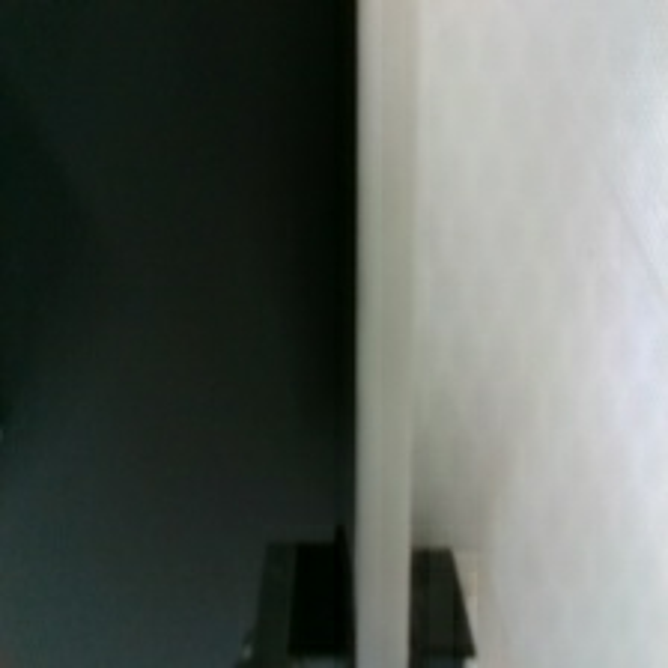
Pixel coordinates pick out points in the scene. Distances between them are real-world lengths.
Q: Pixel x=228, y=588 to pixel x=260, y=228, how far? Round it.
A: Best guess: 5 centimeters.
Q: In this picture, how far from the camera is pixel x=278, y=90? Round it.
A: I'd estimate 9 centimeters.
Q: How far is it from pixel x=246, y=478 over to pixel x=225, y=308? Round it.
A: Around 2 centimeters, point to point.
Q: Let me know whether pixel x=228, y=588 is farther from the camera than 6.2 centimeters.
A: Yes.
Q: If you measured straight from pixel x=278, y=90 to pixel x=189, y=594 with a ruler, what would you get? Round it.
A: About 7 centimeters, straight-line.
Q: what is distance of pixel x=296, y=493 to the camera
Round it.
A: The depth is 10 centimeters.
